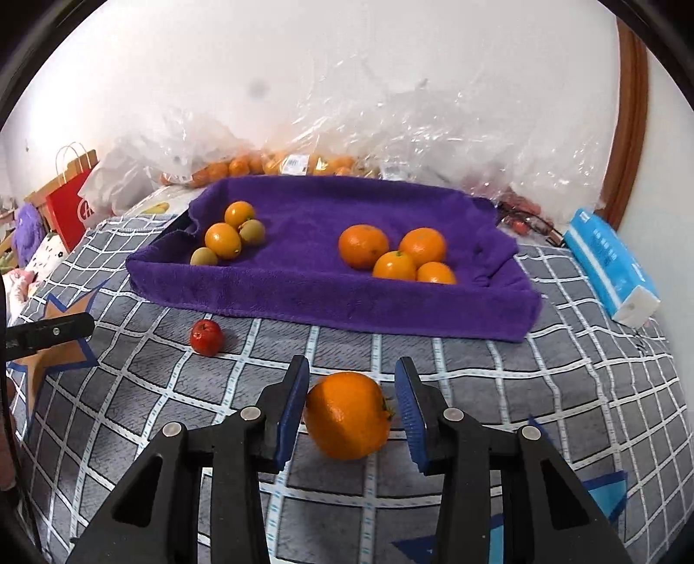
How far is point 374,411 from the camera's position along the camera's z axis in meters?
0.094

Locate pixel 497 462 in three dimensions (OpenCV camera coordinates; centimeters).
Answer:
(4.4, 5.0, 6.0)

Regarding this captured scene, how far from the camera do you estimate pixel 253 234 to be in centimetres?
23.4

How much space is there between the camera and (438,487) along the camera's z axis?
0.101 m

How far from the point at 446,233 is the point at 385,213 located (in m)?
0.076

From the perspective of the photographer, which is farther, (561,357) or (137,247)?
(137,247)

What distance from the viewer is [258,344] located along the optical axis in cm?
16.8

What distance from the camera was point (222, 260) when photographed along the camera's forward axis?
22.3 centimetres

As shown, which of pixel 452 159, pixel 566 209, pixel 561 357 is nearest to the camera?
pixel 561 357

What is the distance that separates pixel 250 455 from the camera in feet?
0.200

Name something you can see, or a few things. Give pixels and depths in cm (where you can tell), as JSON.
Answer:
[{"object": "blue tissue pack", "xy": [607, 264]}, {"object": "small red fruit", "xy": [207, 338], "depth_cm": 15.1}, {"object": "orange", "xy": [347, 416], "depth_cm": 9.0}, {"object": "purple towel-lined tray", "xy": [303, 295], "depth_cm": 17.0}, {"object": "red paper bag", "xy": [69, 204]}, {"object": "grey checked bedspread", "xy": [564, 347], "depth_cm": 16.1}]

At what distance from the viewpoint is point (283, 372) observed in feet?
0.506

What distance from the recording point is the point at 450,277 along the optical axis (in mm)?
183

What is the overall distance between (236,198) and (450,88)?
40.4 cm

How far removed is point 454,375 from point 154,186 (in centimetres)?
70.7

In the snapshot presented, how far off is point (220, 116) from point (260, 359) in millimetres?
544

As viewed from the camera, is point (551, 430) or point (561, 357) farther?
point (561, 357)

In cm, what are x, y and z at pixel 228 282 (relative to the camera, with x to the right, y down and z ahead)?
(-8.4, -0.9, 16.8)
